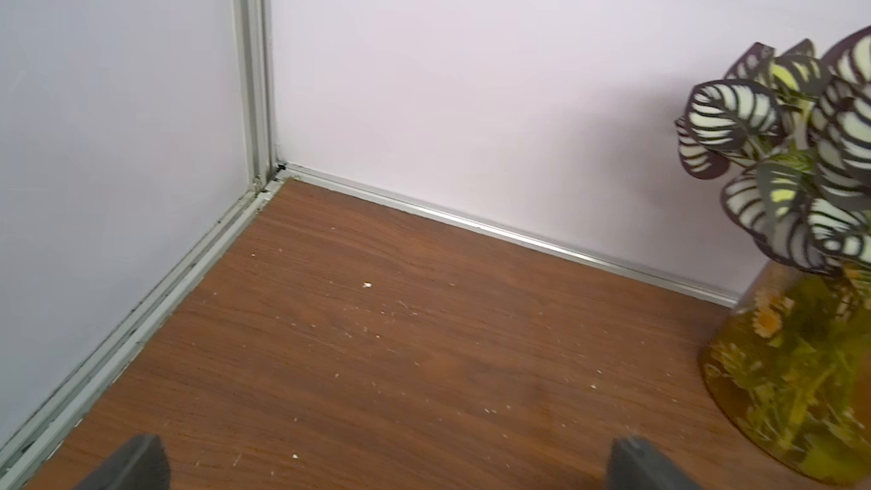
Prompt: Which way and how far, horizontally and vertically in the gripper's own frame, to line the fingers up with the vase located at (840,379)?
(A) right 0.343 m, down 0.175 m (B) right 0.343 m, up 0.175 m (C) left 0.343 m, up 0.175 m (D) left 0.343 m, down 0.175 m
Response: (A) right 0.343 m, down 0.175 m

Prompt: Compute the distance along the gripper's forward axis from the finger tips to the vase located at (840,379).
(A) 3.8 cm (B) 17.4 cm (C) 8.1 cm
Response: (B) 17.4 cm

